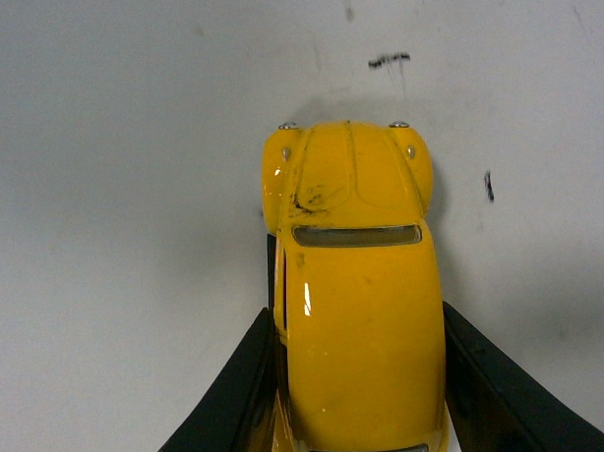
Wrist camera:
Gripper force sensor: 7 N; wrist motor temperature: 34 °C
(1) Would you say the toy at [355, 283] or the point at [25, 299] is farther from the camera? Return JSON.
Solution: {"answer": "point at [25, 299]"}
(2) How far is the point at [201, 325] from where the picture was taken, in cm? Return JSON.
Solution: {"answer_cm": 11.4}
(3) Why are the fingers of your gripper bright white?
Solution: My gripper's fingers aren't white; they're black.
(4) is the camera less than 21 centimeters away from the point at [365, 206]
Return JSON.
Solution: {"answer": true}
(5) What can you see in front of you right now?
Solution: I can see a yellow toy car from above, held between two black gripper fingers over a pale, marked surface.
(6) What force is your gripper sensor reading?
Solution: My gripper force sensor is reading 7 N.
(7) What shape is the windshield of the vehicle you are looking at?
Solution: A narrow, rounded strip
